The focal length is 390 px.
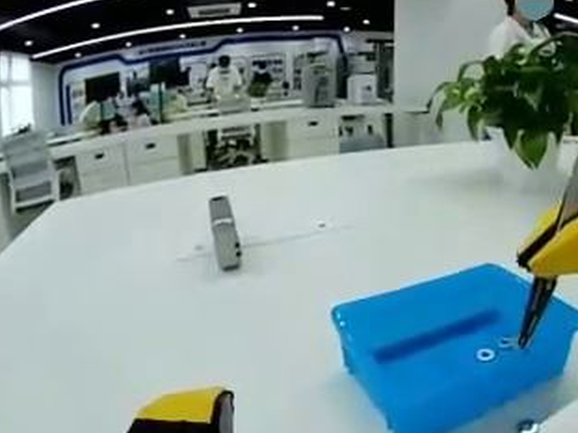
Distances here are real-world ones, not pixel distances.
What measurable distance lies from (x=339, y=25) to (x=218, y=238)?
17.492 ft

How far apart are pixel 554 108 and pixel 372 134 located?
3.306 m

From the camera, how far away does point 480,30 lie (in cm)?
264.4

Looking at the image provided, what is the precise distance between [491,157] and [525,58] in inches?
16.06

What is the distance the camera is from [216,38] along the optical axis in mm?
5242

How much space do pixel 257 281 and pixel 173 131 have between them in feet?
7.784

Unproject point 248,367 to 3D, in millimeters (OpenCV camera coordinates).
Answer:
(-42, 129, 327)

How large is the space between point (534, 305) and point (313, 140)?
276.6 cm

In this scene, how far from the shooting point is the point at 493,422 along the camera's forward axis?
217mm

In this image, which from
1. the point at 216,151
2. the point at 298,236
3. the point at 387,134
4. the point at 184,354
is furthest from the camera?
the point at 216,151

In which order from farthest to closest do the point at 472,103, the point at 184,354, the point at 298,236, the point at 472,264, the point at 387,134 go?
the point at 387,134 → the point at 472,103 → the point at 298,236 → the point at 472,264 → the point at 184,354

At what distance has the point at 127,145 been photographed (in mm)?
2484

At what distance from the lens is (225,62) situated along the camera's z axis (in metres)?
5.220

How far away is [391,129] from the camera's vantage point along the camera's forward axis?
3.809m

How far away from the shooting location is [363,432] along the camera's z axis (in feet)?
0.788

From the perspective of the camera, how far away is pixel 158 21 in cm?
515.8

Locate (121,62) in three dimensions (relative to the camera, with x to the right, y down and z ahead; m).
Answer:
(-2.743, -2.224, 5.344)

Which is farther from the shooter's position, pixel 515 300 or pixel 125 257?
pixel 125 257

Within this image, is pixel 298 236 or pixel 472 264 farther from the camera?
pixel 298 236

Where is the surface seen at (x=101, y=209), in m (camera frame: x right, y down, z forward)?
(-0.463, -0.014, 0.875)

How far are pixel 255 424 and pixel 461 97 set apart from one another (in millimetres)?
692

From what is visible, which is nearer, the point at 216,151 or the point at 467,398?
the point at 467,398

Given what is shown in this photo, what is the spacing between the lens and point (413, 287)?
0.310m
